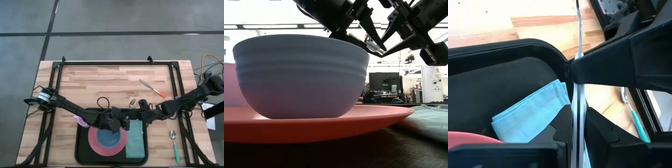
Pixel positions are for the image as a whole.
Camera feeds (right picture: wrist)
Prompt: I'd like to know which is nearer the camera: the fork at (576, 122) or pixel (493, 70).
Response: The fork at (576, 122).

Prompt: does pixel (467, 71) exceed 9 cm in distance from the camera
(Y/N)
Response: Y.

